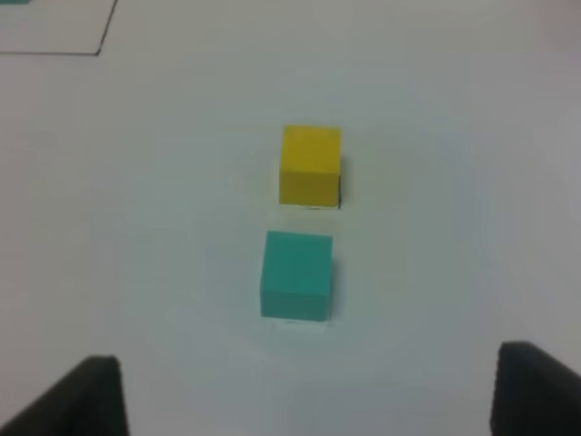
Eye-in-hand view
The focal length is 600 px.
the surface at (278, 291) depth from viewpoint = 0.348 meters
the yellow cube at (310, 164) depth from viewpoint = 0.400 meters
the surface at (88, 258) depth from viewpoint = 0.393 meters
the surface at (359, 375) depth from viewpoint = 0.356 meters
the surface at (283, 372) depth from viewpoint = 0.355 meters
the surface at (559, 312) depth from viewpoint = 0.387 meters
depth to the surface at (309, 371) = 0.356 meters
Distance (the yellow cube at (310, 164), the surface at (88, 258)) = 0.158 meters
